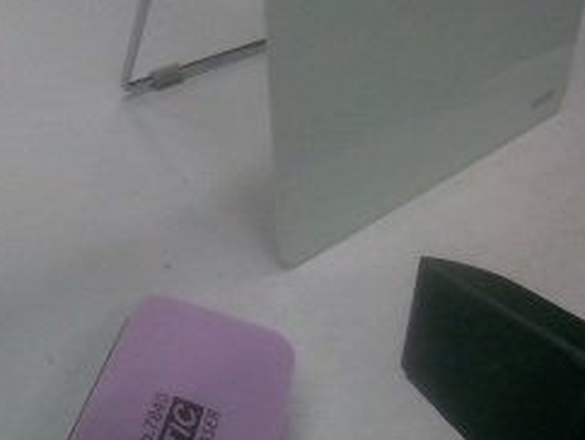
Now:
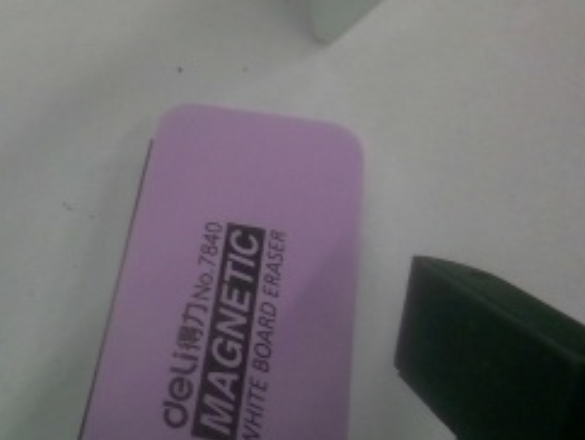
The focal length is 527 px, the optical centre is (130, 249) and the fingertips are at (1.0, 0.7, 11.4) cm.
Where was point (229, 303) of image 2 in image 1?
out of view
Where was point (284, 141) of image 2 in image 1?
[233, 338]
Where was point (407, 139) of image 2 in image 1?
[346, 358]
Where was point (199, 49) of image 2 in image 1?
[185, 253]
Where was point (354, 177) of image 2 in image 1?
[284, 378]
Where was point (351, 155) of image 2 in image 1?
[286, 361]
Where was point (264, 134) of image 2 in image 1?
[218, 330]
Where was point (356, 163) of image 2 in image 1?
[289, 368]
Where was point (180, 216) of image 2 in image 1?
[137, 383]
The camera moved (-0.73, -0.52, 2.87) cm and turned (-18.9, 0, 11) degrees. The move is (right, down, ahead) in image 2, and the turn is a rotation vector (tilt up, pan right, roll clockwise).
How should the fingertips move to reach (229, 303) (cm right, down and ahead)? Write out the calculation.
Same point in image 1: out of view, so can't triangulate
Depth by eye ≈ 11.2 cm
Right of the camera = (x − centre x) × depth ÷ focal length = (229 − 130) × 11.2 ÷ 527 = 2.1 cm
Down from the camera = (y − centre y) × depth ÷ focal length = (303 − 249) × 11.2 ÷ 527 = 1.1 cm
Offset = (right, down, depth) − fingertips = (2.1, 1.1, 11.2) − (1.0, 0.7, 11.4) = (1.1, 0.4, -0.2) cm
Between the fingers? yes
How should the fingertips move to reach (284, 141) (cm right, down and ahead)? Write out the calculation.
Same point in image 1: (233, 338)
Lens distortion: small
With the camera's turn undone = (233, 338) rotated by (18.9, 0, -11) degrees = (232, 142)
Shift in x = 232 − 284 = -52 px
Pixels from centre = 232 − 130 = 102 px
Depth = (focal length × move right − pixels from centre × move ahead) ÷ shift = (527 × (-0.73) − 102 × 2.87) ÷ (-52) = (-384.71 − 292.74) ÷ (-52) = -677.45 ÷ (-52) = 13.0 cm
Right of the camera = (x − centre x) × depth ÷ focal length = (284 − 130) × 13.0 ÷ 527 = 3.8 cm
Down from the camera = (y − centre y) × depth ÷ focal length = (141 − 249) × 13.0 ÷ 527 = -2.7 cm
Offset = (right, down, depth) − fingertips = (3.8, -2.7, 13.0) − (1.0, 0.7, 11.4) = (2.8, -3.4, 1.6) cm
Between the fingers? no
